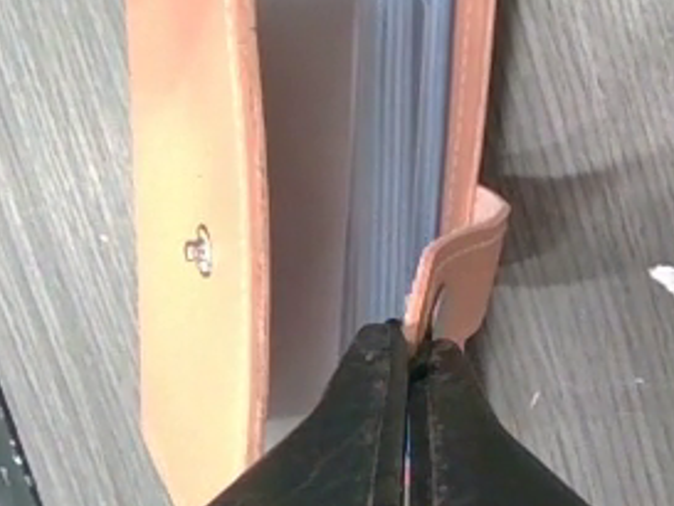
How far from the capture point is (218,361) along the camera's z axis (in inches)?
6.71

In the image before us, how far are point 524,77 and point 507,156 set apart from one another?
0.015m

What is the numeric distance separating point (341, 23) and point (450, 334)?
5.1 centimetres

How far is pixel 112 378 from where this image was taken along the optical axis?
10.57 inches

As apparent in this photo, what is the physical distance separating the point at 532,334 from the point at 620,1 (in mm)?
63

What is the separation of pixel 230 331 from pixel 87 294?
0.363 ft

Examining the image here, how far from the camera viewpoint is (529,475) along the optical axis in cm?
9.2

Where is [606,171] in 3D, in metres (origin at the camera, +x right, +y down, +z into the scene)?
(0.046, -0.014, 0.180)

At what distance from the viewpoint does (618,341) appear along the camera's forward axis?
0.616ft

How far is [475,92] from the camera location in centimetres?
17.9

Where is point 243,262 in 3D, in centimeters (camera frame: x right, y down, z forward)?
(-1.3, 0.1, 15.6)

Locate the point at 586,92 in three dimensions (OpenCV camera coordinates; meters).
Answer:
(0.043, -0.027, 0.178)

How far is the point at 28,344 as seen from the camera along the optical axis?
0.929 feet

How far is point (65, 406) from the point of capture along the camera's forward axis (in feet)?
0.928

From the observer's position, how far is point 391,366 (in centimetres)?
12.9

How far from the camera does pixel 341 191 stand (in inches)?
6.78

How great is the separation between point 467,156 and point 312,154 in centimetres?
3.0
